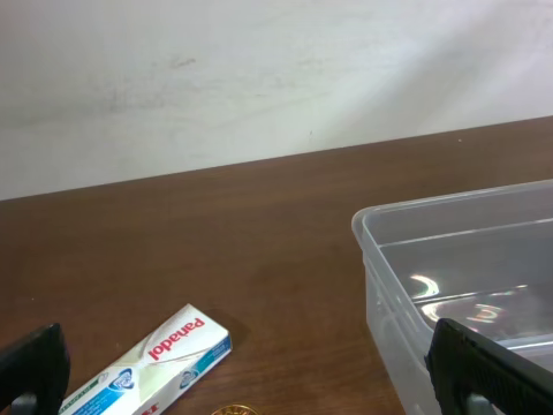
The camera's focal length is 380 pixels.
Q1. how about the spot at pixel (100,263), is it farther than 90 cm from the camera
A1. No.

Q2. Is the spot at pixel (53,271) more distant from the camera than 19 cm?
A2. Yes.

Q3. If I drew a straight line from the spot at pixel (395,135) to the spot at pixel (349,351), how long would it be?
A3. 44.6 cm.

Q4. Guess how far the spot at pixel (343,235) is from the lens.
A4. 42.0 cm.

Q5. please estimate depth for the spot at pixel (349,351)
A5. 28.8 cm.

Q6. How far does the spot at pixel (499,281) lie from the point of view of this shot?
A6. 31.9 cm.

